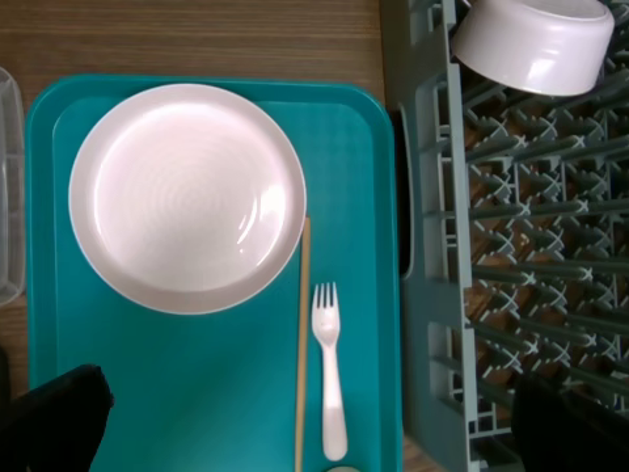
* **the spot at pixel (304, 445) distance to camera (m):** 0.38
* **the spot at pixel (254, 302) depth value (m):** 0.37
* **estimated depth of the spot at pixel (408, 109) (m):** 0.36
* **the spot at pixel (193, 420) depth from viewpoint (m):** 0.36
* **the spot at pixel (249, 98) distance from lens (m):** 0.37
